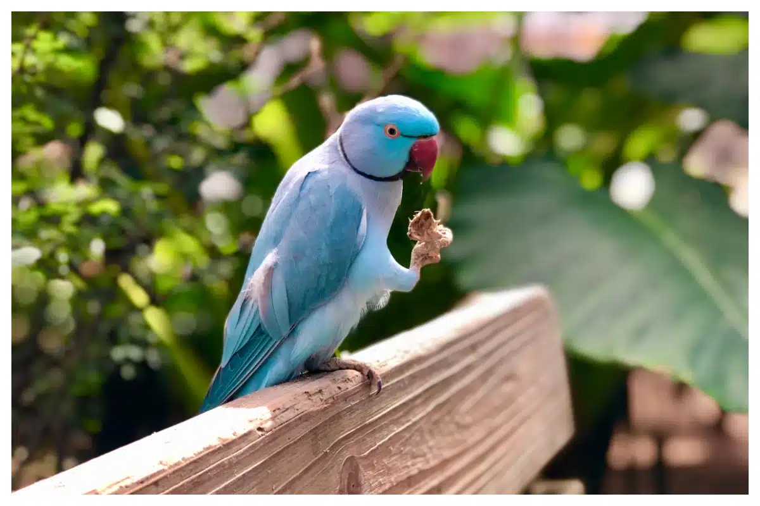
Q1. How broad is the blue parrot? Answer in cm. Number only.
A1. 10.3

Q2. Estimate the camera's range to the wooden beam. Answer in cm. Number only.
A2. 66.9

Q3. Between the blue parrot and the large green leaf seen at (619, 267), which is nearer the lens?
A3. blue parrot

